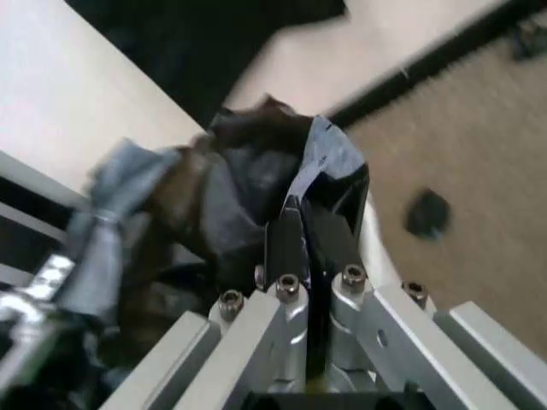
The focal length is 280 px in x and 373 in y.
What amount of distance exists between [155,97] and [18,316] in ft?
1.28

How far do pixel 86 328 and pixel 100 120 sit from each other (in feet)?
1.41

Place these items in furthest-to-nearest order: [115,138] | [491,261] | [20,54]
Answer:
1. [115,138]
2. [20,54]
3. [491,261]

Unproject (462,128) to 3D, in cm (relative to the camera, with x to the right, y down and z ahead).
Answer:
(30.4, -8.9, 42.9)

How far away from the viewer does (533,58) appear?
39.9 cm

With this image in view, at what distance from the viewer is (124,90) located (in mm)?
529

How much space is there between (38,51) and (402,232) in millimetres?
651

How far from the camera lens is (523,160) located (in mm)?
368

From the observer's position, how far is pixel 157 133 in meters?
0.61

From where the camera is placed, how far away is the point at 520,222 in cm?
34.9

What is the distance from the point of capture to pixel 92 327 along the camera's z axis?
0.842ft

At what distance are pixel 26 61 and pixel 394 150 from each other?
660mm

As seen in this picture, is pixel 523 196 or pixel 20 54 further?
pixel 20 54

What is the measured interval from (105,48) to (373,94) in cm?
48.4

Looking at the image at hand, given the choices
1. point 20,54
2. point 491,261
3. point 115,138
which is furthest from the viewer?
point 115,138

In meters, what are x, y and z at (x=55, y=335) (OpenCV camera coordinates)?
(-0.181, 0.083, 0.233)

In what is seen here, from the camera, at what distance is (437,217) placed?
16.17 inches

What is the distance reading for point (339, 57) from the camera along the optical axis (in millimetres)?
487

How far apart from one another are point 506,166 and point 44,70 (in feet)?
2.49

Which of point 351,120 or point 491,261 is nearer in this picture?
point 491,261

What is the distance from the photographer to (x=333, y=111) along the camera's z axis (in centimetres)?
56.2

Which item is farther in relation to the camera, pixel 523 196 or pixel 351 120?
pixel 351 120

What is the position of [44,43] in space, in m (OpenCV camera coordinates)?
(-0.378, -0.204, 0.465)
